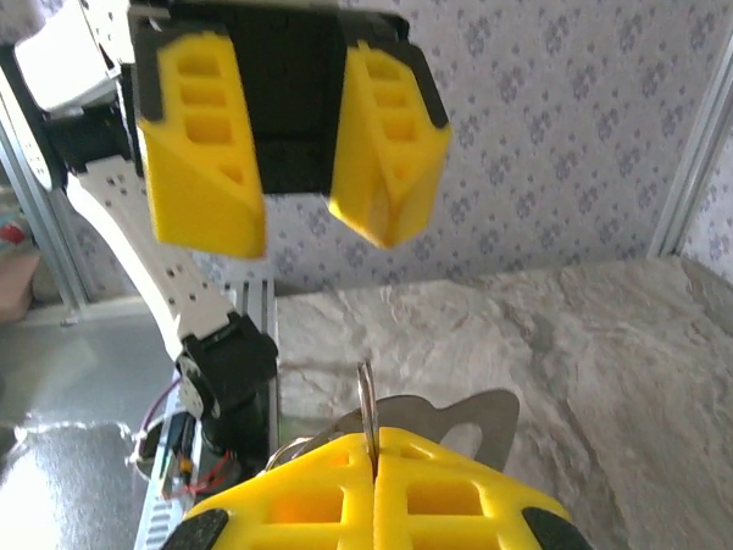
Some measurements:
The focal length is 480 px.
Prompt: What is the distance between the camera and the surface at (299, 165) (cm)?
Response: 18.0 centimetres

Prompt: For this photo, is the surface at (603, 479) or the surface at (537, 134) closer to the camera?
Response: The surface at (603, 479)

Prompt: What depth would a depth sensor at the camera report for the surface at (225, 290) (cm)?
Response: 75.7 centimetres

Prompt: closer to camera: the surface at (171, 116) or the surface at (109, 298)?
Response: The surface at (171, 116)

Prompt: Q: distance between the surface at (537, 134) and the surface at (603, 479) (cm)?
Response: 49.9 centimetres

